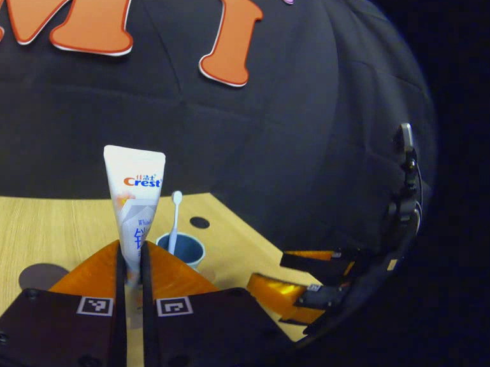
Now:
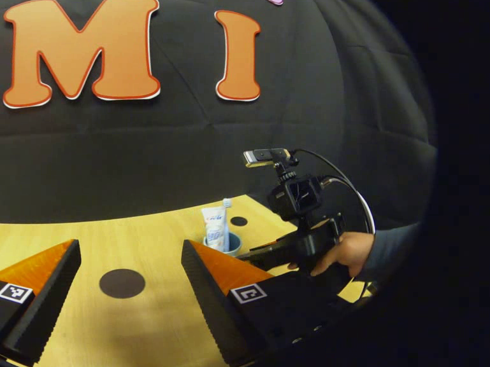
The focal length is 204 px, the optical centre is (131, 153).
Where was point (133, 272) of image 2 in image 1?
[61, 269]
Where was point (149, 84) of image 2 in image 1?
[119, 40]
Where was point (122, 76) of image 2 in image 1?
[88, 25]
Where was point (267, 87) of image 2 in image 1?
[256, 77]
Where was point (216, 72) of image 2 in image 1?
[203, 46]
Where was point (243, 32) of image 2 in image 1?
[243, 14]
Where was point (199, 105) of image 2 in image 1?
[176, 77]
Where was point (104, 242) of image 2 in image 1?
[36, 225]
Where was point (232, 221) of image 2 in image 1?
[191, 221]
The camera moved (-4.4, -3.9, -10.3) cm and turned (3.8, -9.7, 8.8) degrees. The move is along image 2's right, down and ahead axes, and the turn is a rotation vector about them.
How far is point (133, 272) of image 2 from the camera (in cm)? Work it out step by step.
Match in image 1: (61, 269)
Lens distortion: too large to triangulate
Depth by eye ≈ 40.5 cm
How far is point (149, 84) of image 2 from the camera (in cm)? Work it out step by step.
Match in image 1: (119, 40)
Lens distortion: too large to triangulate
Depth by eye ≈ 47.7 cm
